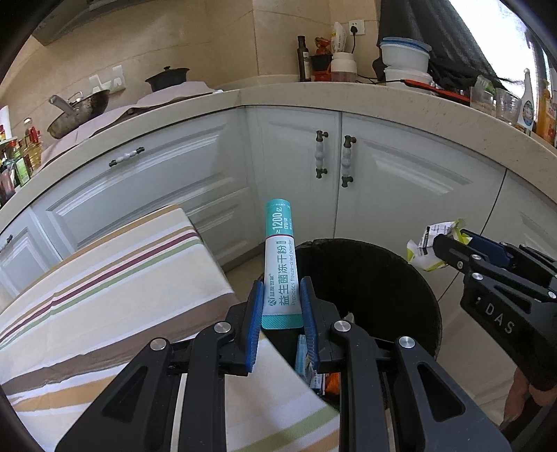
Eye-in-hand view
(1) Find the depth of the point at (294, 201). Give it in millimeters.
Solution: It's 674 millimeters away.
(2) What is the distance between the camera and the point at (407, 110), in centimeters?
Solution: It's 25.0 centimeters away.
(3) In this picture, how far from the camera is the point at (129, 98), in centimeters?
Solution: Depth: 71.2 centimeters.
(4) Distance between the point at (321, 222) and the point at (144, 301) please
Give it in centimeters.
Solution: 51.3 centimeters
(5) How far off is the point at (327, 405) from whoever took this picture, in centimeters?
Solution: Maybe 11.3 centimeters.
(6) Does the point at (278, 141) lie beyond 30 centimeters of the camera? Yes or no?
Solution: Yes
